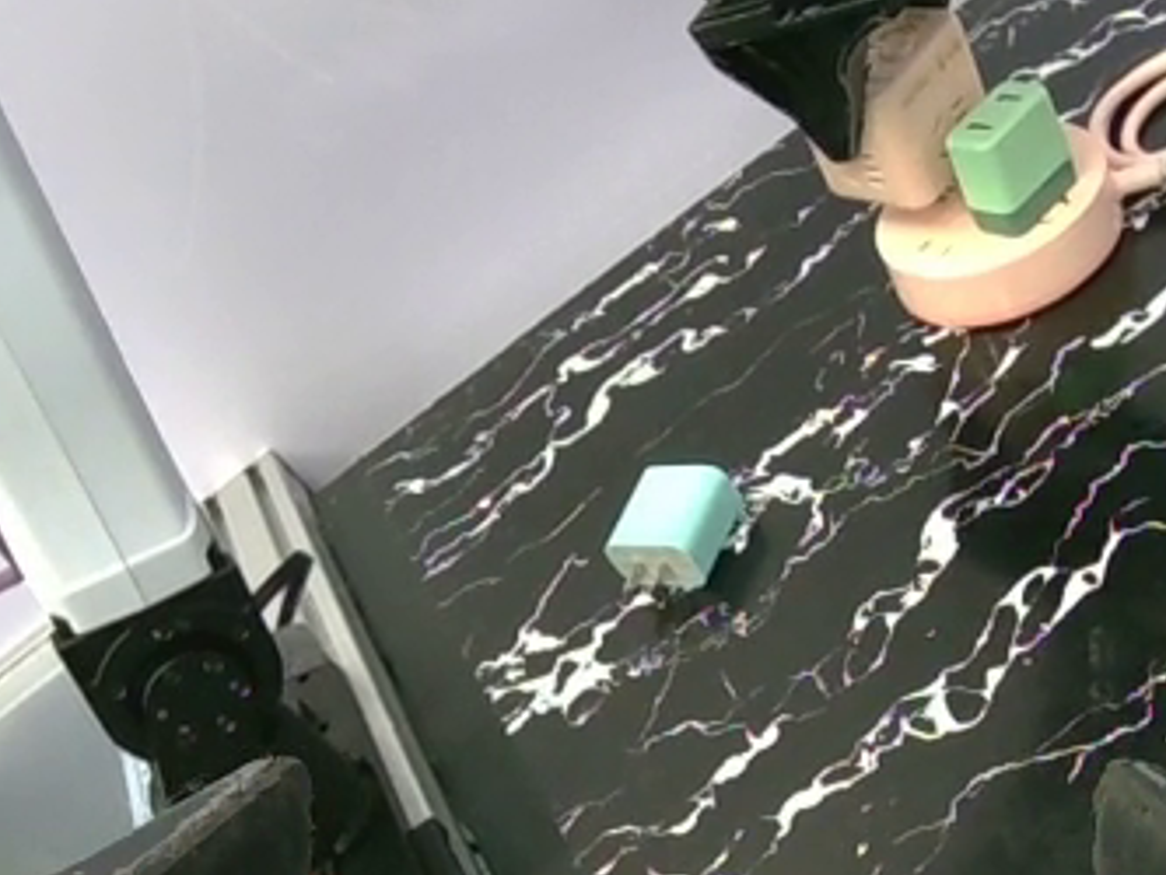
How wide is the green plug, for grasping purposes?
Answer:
4.5 cm
